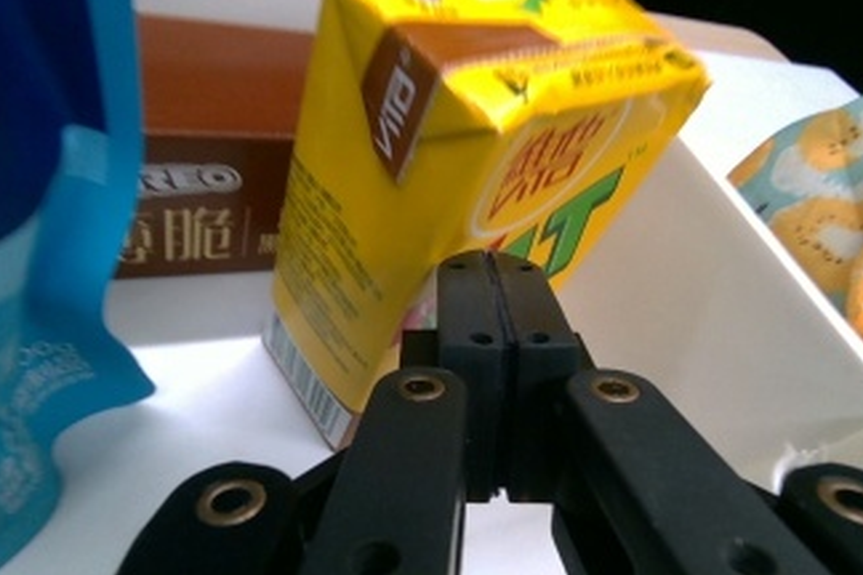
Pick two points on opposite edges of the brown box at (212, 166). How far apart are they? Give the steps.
Physical span ≈ 6.9 cm
Edges: (204, 272), (225, 25)
Span in pixels = √((225 − 204)² + (272 − 25)²) = 248 px
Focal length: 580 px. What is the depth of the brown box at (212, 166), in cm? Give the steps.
Depth = focal length × physical span / span in pixels = 580 × 6.9 / 248 = 16.1 cm
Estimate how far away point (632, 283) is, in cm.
16.7
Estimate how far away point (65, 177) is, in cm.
8.4
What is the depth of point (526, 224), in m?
0.105
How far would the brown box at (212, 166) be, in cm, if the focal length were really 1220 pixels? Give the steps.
Depth = focal length × physical span / span in pixels = 1220 × 6.9 / 248 = 33.9 cm
